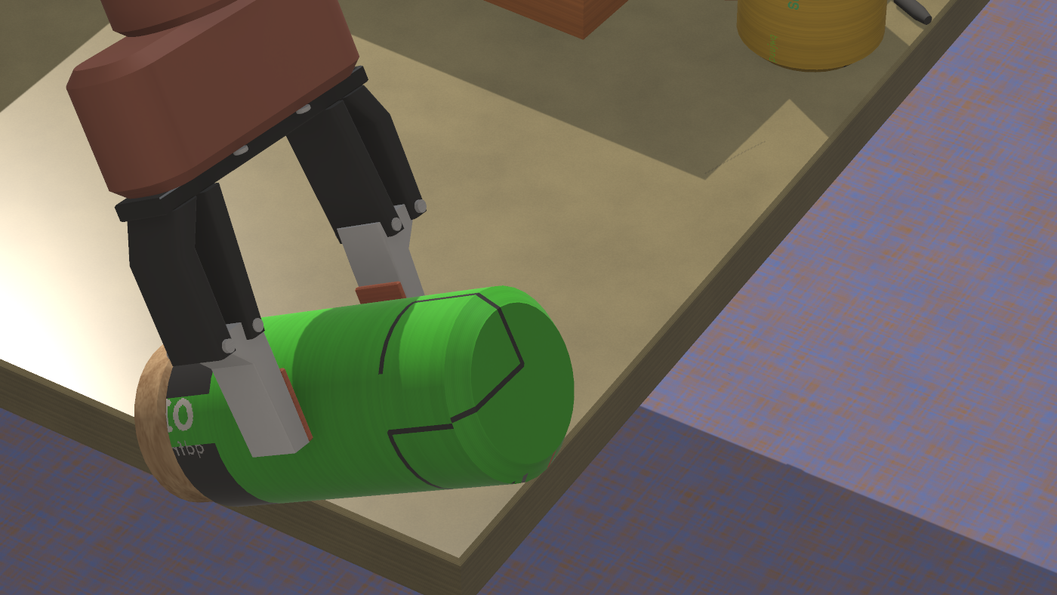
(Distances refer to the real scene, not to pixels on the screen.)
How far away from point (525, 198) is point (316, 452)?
0.427 meters

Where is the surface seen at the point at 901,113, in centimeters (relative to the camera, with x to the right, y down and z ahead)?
(31.3, -15.4, 270.3)

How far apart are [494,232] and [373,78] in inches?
5.13

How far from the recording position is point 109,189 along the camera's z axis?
1.016m

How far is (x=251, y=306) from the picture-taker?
1.027 meters

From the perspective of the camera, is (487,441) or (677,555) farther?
(677,555)

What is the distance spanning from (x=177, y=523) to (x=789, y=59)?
0.940 metres

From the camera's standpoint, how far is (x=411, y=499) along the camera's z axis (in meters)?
1.313

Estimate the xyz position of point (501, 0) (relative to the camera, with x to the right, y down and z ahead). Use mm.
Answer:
(-13, -145, 1572)

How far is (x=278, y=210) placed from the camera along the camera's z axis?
1456 millimetres

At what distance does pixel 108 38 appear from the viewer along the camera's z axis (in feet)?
5.111

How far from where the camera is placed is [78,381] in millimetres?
1369

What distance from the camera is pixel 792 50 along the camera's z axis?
1.519 m

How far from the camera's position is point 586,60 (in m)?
1.541

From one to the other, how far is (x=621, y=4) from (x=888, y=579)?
0.820 metres

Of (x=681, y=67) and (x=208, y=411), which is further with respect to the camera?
(x=681, y=67)

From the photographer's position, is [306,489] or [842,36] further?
[842,36]
